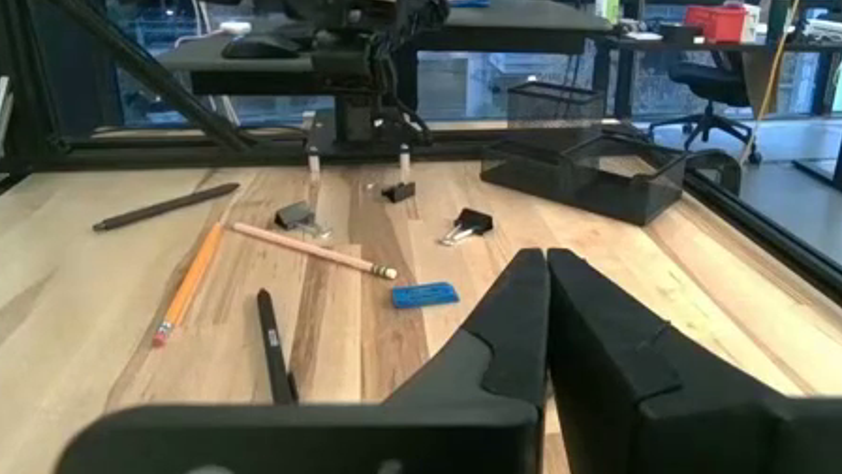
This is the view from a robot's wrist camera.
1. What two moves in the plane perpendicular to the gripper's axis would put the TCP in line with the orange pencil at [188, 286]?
Left: 9.5 inches, then down: 7.5 inches.
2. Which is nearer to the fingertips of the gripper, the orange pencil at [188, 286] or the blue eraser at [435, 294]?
The blue eraser.
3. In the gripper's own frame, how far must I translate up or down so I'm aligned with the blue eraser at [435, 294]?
Down: 7.7 inches.
